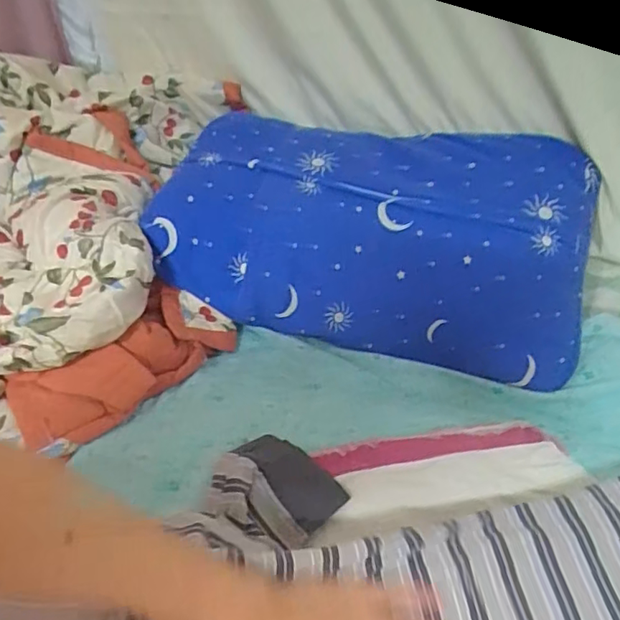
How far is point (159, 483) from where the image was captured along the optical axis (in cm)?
56.9

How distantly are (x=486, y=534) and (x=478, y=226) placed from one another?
38.1 centimetres

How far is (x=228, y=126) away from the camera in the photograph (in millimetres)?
879

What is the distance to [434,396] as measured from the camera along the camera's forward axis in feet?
2.233

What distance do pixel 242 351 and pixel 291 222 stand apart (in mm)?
180

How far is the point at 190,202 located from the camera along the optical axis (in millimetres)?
758

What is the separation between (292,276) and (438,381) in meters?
0.223

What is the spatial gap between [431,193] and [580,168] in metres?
0.211

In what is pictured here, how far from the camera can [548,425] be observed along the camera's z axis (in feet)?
2.155

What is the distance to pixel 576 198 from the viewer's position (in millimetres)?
730

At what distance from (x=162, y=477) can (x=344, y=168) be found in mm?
467

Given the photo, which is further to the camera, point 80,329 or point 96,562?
point 80,329

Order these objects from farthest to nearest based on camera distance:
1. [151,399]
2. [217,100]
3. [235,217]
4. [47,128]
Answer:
1. [217,100]
2. [47,128]
3. [235,217]
4. [151,399]

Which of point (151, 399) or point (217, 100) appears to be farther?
point (217, 100)

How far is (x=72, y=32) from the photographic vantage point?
1.085m

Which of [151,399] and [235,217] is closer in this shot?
[151,399]

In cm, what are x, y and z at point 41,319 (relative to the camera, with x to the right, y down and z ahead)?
(-28.9, 1.0, 60.9)

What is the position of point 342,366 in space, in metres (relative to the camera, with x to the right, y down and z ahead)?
(0.041, 0.070, 0.704)

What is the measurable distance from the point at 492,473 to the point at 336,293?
0.280 m

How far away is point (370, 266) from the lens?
0.703 metres

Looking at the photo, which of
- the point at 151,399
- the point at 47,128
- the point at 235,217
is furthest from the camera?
the point at 47,128

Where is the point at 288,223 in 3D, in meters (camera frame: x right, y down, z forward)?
(-0.027, -0.112, 0.730)

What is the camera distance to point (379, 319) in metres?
0.704
